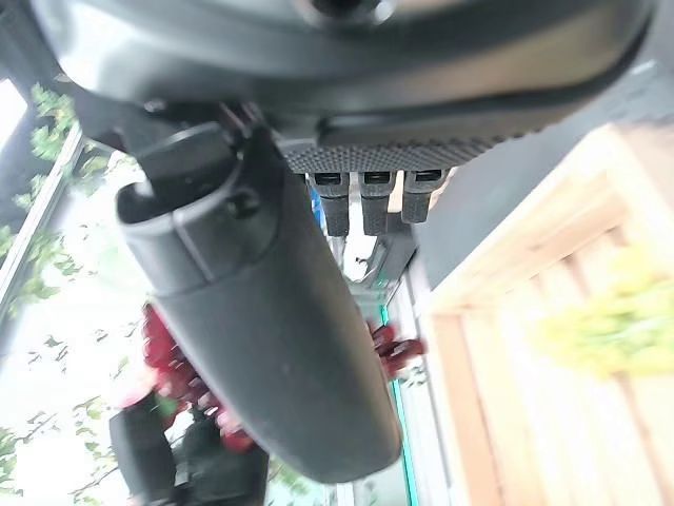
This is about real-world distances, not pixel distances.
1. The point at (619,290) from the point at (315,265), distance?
37.6 cm
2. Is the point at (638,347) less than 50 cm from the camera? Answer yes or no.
yes
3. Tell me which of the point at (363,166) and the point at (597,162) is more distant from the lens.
the point at (597,162)
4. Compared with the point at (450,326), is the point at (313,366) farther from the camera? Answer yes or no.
no
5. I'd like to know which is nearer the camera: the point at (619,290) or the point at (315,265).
the point at (315,265)
